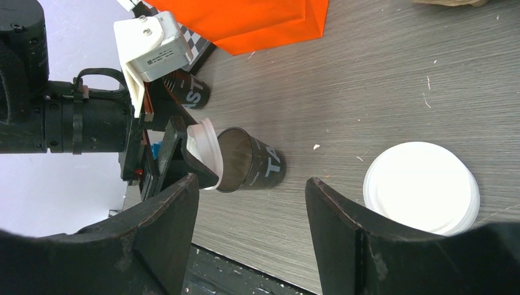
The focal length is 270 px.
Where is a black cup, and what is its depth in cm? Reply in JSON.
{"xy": [255, 165], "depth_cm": 33.7}
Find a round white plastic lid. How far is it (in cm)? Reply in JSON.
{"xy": [419, 187], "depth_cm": 23.9}
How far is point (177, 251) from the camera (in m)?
0.110
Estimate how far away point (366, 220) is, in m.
0.084
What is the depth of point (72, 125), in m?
0.207
